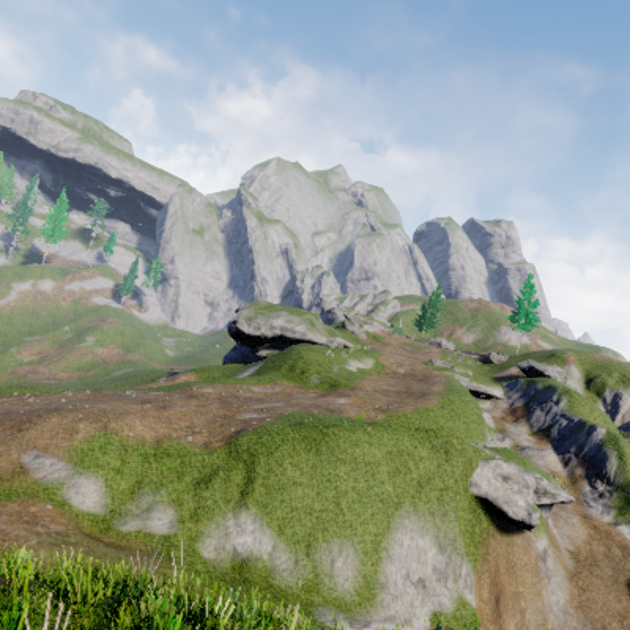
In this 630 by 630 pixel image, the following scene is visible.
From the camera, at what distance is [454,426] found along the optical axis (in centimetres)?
3242

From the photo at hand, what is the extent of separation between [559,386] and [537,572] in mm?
25002

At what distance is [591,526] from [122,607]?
91.7 ft

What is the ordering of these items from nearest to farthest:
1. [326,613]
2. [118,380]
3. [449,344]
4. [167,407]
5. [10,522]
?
1. [10,522]
2. [326,613]
3. [167,407]
4. [118,380]
5. [449,344]

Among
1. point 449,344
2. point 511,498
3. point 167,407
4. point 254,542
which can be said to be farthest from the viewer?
point 449,344

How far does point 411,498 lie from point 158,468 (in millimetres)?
11270

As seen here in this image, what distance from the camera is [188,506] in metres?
20.4

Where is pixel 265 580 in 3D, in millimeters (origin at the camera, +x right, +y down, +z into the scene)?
(-1893, 9846, 18684)

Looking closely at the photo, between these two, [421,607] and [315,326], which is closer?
[421,607]

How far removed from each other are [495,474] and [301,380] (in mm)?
17500

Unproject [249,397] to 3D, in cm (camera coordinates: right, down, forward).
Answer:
(-409, 506, 3079)

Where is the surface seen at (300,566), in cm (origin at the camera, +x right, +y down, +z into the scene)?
(-64, 975, 1961)

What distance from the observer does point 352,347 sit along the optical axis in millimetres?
48207

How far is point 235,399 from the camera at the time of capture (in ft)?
98.5

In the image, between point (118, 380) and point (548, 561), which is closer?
point (548, 561)

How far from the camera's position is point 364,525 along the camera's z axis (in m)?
21.4

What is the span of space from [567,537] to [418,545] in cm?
1081

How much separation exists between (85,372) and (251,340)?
114 feet

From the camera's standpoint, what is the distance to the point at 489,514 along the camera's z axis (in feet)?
77.5

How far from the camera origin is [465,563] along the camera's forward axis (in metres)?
22.4

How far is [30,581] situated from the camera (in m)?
9.11

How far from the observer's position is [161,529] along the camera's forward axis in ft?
63.0
